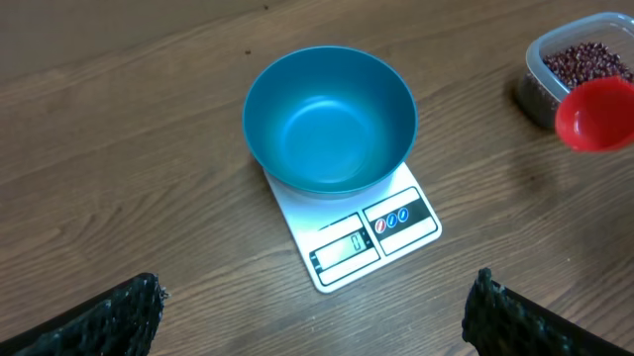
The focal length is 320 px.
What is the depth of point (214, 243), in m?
0.360
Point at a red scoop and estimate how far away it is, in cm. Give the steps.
Position in the image: (595, 112)
Edge pixels: (594, 80), (594, 150)
Span in the image = 150 − 80 = 70 px
Physical span ≈ 6.3 cm
Distance = focal length × physical span ÷ span in the image = 320 × 6.3 ÷ 70 = 28.8 cm
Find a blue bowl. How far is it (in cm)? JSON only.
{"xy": [331, 115], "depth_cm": 38.0}
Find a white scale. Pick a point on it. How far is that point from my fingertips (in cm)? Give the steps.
Where the fingertips would meet: pixel (315, 292), depth ≈ 9.5 cm
White scale: pixel (355, 231), depth ≈ 34.5 cm
Forward = object depth − fingertip depth = 34.5 − 9.5 = 25.0 cm
Right of the fingertips ≈ 4.0 cm
Down from the fingertips ≈ 2.3 cm
Total distance = √(forward² + right² + down²) = √(25.0² + 4.0² + 2.3²) = 25.4 cm
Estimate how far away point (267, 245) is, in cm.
35.9
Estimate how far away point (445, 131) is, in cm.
41.9
